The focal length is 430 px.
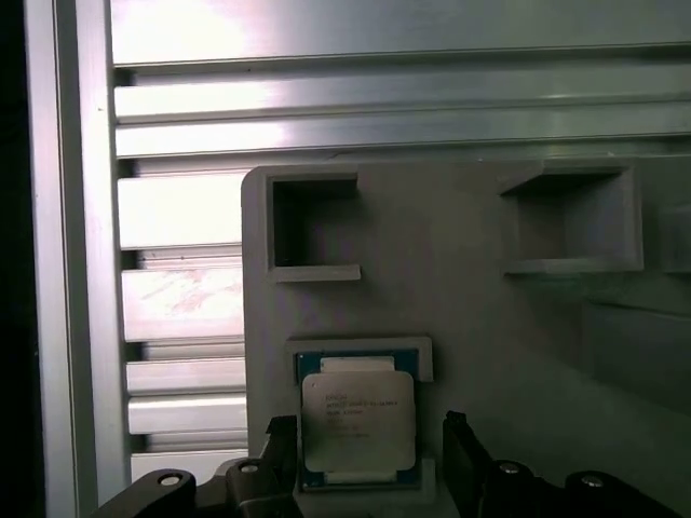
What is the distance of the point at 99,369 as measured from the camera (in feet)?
0.604

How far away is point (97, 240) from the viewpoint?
0.605 ft

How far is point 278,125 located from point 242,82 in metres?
0.025

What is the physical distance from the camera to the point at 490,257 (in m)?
0.179

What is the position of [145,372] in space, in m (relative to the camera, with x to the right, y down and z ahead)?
(-0.086, 0.048, 0.185)

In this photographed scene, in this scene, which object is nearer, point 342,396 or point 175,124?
point 342,396

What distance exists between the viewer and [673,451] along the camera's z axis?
7.08 inches

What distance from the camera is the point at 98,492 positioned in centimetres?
18.4

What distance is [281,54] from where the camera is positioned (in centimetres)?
18.5

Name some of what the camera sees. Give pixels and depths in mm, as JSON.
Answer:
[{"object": "cpu", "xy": [358, 426], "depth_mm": 163}]

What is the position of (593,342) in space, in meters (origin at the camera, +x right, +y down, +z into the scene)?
(0.103, 0.033, 0.175)

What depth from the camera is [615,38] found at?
0.611ft

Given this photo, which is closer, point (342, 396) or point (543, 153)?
point (342, 396)

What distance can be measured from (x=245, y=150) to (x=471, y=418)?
149 mm

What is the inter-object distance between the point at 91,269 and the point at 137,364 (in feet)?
0.151

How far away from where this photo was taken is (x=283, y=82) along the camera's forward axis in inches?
7.33

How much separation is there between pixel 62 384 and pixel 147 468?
52 millimetres
